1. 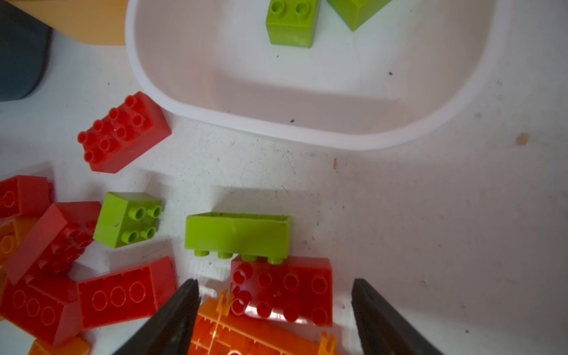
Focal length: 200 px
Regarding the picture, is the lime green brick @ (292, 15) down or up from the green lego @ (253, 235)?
Up
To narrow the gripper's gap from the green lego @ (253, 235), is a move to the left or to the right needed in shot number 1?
Left
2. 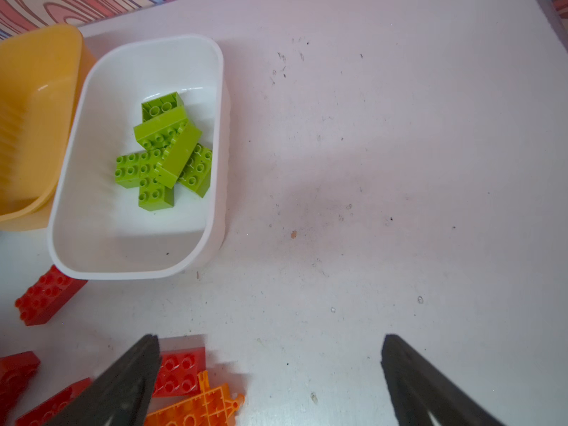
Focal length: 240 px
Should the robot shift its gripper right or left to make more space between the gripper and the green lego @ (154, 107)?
Right
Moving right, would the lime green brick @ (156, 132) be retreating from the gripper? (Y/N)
N
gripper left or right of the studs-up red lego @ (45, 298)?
Right
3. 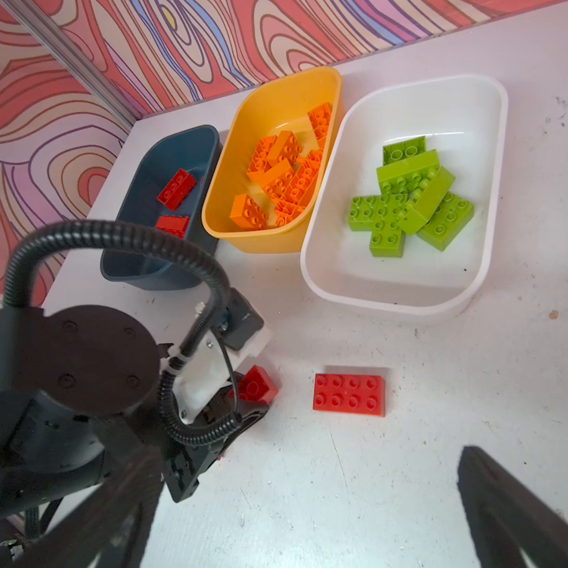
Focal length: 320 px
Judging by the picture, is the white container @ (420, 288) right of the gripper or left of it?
Right
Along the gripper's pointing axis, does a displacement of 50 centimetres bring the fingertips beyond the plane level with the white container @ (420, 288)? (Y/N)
Y
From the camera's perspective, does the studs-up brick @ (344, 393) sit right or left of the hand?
Right
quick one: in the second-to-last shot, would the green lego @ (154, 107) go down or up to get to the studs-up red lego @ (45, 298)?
Down
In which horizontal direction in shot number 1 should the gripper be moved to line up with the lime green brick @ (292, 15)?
Right
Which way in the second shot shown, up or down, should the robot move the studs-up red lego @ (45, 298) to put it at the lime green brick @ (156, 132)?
Up
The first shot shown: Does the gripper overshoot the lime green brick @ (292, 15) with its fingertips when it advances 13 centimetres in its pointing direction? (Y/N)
Y
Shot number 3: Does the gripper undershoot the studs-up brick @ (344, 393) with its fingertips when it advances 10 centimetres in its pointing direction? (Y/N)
Y
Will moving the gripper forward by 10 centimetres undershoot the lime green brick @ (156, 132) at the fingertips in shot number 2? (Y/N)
Y
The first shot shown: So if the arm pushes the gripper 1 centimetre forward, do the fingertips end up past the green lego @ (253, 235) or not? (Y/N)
N
